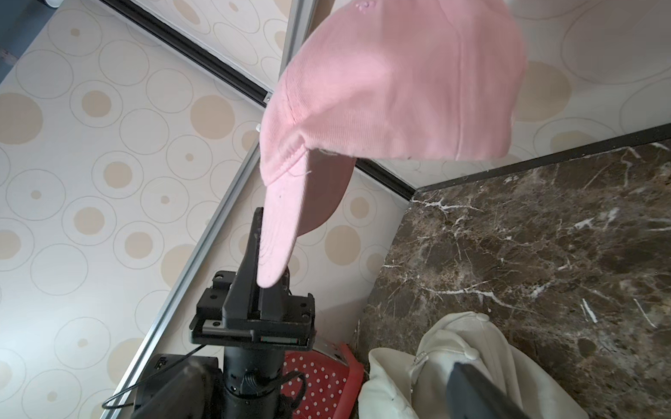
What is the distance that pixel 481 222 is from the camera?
0.504 m

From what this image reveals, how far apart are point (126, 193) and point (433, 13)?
2.379 ft

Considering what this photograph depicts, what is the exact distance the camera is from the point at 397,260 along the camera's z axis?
2.288 ft

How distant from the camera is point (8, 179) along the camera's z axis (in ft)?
1.904

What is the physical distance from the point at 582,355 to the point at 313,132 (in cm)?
33.7

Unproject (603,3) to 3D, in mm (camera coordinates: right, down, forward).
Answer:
(258, -185, 289)

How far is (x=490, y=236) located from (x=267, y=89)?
0.586m

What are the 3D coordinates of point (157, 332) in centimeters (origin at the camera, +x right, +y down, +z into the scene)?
(-40.1, 26.0, 63.4)

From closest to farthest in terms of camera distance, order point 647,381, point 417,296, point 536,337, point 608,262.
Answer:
point 647,381
point 608,262
point 536,337
point 417,296

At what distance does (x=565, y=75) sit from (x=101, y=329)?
0.924 metres

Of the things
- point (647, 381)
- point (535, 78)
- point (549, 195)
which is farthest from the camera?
point (549, 195)

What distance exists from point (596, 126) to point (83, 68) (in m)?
0.961

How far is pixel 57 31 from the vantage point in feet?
2.049

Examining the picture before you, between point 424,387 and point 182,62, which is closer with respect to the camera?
point 424,387

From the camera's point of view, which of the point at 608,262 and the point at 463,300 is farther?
the point at 463,300

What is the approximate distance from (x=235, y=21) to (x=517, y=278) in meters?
0.625

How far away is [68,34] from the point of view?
0.630 metres

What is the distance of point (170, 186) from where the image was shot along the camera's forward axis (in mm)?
673

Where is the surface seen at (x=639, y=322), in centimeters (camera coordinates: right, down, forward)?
(27.4, 9.6, 26.5)

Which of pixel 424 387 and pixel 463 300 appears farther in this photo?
pixel 463 300

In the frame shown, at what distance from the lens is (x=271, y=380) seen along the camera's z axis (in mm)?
260

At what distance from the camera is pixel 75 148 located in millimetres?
620

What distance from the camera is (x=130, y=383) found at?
2.020 ft
